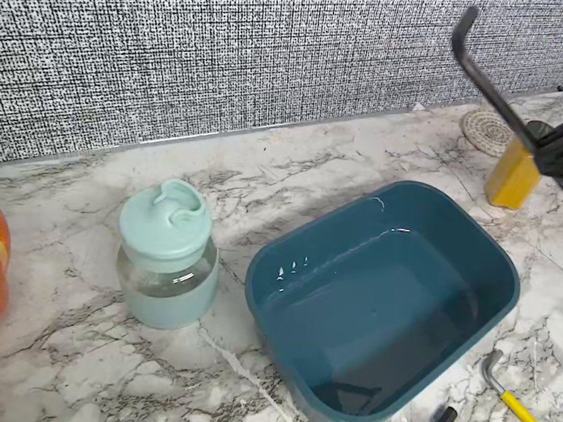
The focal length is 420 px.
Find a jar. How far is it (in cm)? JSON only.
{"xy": [169, 253], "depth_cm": 30.1}
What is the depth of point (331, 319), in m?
0.40
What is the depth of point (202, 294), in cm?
34.8
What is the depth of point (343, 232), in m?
0.43
